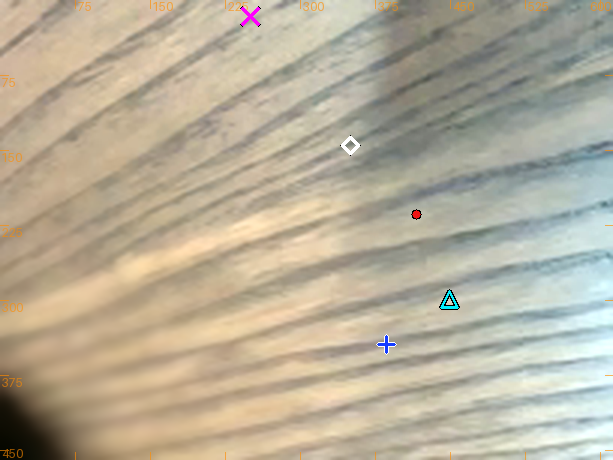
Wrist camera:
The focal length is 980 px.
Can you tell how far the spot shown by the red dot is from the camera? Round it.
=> Approximately 16 centimeters.
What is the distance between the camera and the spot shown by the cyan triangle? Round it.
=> Approximately 17 centimeters.
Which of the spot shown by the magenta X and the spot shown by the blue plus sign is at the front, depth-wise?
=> The spot shown by the magenta X.
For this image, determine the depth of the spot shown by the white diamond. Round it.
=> Approximately 16 centimeters.
